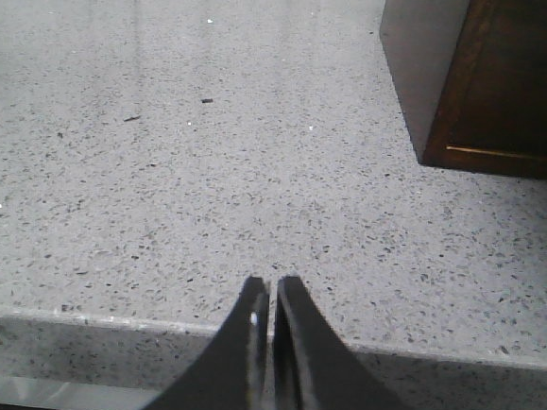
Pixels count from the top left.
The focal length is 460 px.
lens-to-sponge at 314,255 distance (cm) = can't see any sponge
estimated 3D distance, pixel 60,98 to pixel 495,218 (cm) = 26.9
